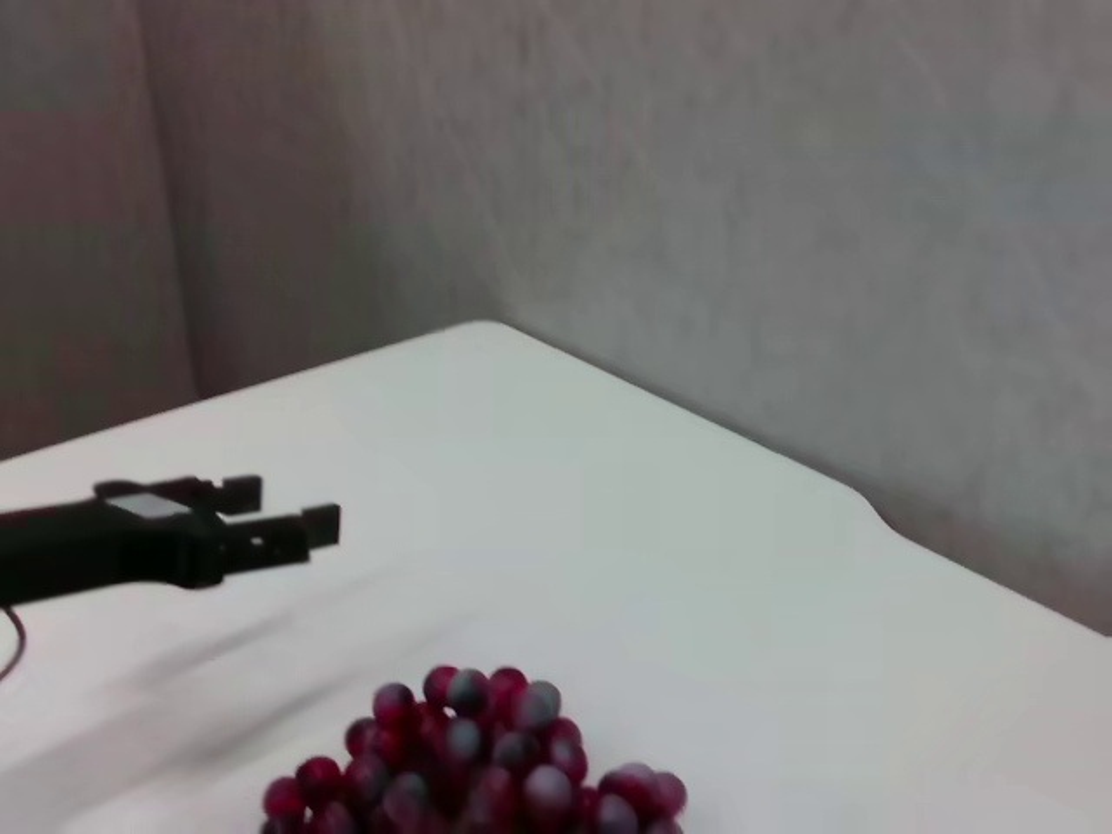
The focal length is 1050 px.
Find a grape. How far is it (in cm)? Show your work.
Pixel: (469, 690)
Edge pixels: (468, 669), (468, 716)
Apparent span = 716 − 669 = 47 px
Physical span ≈ 1.9 cm
Distance = focal length × physical span / apparent span = 1050 × 1.9 / 47 = 42.4 cm
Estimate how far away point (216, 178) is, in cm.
136.5
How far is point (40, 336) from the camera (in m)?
1.538
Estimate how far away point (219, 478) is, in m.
0.710
